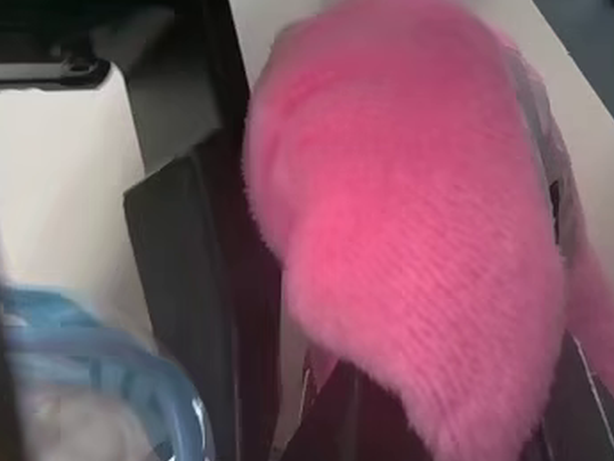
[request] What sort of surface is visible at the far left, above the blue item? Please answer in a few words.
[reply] A plain white surface
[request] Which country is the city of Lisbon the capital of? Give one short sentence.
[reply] Lisbon is the capital of Portugal.
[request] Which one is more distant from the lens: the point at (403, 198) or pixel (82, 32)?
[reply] pixel (82, 32)
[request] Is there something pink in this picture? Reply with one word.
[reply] Yes
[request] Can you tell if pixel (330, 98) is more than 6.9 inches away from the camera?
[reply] no
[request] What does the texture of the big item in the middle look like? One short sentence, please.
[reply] It looks soft and fuzzy, like short plush fur.
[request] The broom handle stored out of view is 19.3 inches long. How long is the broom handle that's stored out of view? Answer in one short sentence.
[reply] The broom handle is 19.3 inches long.
